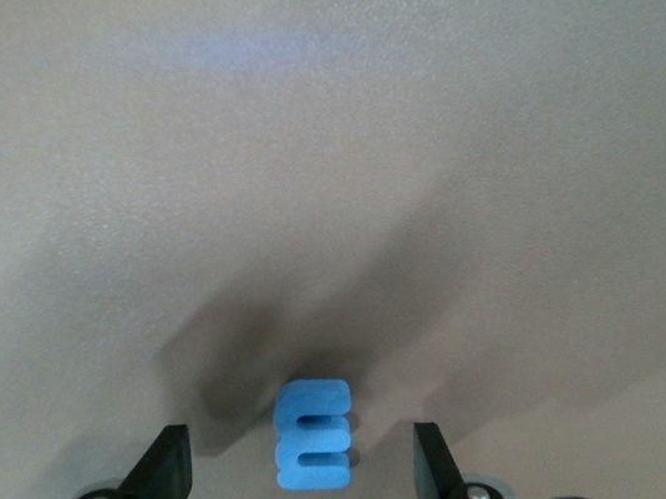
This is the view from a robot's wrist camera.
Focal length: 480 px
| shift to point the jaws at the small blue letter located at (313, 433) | 0.4 centimeters right and 0.8 centimeters up |
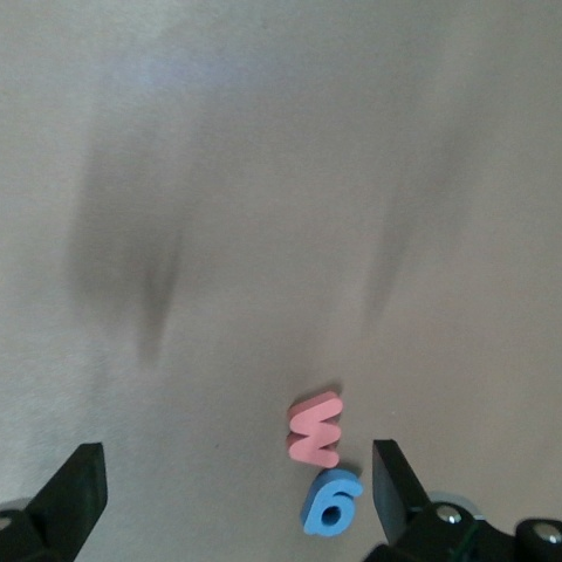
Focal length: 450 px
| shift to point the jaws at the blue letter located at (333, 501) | 4.2 centimeters right and 5.1 centimeters down |
